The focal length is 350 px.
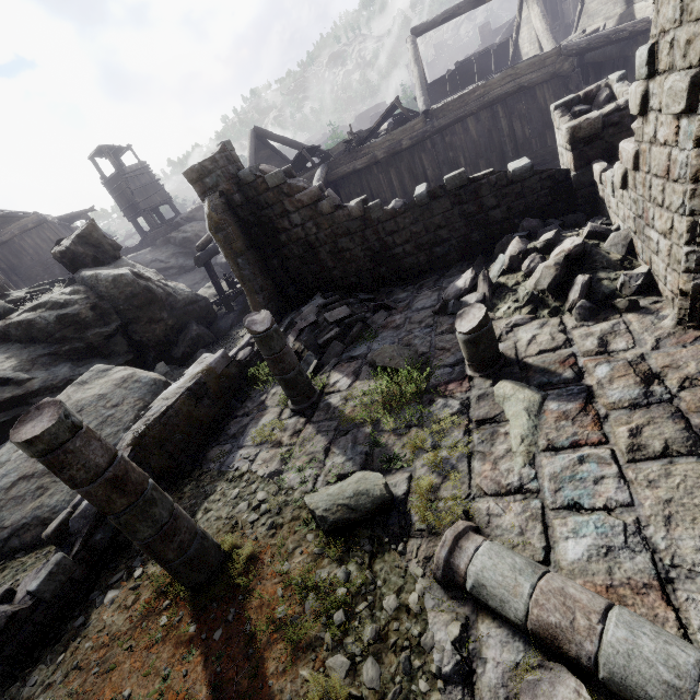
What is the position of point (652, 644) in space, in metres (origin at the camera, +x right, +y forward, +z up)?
(2.14, 2.48, -2.09)

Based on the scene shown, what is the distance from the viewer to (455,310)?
795 cm

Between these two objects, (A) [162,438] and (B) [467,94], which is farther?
(B) [467,94]

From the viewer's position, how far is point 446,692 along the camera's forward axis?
10.0ft

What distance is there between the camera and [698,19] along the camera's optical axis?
11.5ft

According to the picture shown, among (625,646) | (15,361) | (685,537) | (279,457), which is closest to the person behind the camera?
(625,646)

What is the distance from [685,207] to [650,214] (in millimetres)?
1084

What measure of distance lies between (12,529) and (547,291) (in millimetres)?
11493

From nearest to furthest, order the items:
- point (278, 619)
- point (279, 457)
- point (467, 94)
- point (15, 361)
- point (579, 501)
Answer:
point (579, 501) < point (278, 619) < point (279, 457) < point (15, 361) < point (467, 94)

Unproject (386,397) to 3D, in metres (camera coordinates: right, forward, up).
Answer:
(0.68, 6.53, -0.89)

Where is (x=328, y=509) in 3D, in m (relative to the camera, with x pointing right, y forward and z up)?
(-0.29, 4.71, -2.14)

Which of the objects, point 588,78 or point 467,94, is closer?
point 467,94

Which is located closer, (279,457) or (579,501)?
(579,501)

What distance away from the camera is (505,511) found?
409 cm

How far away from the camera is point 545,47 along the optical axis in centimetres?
1230

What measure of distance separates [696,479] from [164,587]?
657 cm

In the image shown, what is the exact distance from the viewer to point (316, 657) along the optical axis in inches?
141

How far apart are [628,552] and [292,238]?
34.5ft

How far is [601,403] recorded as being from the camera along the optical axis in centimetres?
466

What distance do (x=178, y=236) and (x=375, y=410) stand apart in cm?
3088

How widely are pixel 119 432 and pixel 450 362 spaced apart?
26.5 feet

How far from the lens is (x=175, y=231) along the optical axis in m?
31.1

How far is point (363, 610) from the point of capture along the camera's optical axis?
12.6 ft
